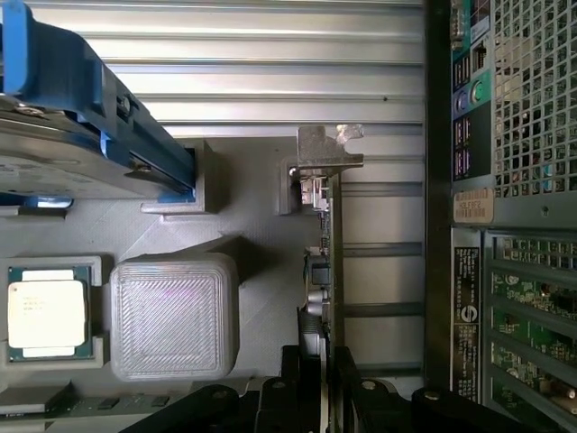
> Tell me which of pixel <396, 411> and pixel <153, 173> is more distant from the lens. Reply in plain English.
Of pixel <396, 411> and pixel <153, 173>, the one sitting further away is pixel <153, 173>.
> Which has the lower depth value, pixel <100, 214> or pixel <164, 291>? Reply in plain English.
Between pixel <100, 214> and pixel <164, 291>, the lens is nearest to pixel <164, 291>.
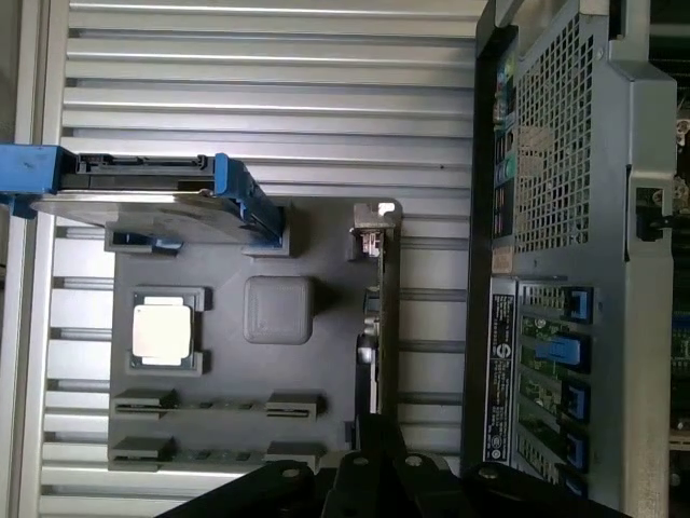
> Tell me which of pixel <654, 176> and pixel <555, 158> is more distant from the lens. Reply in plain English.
Of pixel <654, 176> and pixel <555, 158>, the one sitting further away is pixel <555, 158>.
